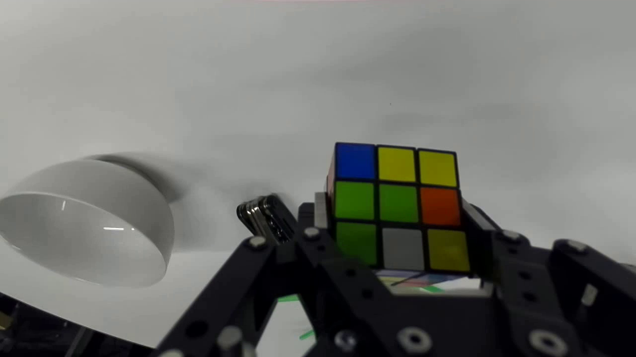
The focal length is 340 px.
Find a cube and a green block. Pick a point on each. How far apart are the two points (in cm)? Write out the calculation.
Cube: pixel (447, 241), depth ≈ 14.2 cm
Green block: pixel (398, 196), depth ≈ 14.9 cm
Offset in the image plane ≈ 2.6 cm
Depth offset = 14.9 - 14.2 = 0.7 cm
Distance = √(offset in the image plane² + depth offset²) = √(2.6² + 0.7²) = 2.7 cm
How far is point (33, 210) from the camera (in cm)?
33.9
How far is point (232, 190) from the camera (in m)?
0.359
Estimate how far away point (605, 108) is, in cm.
26.2
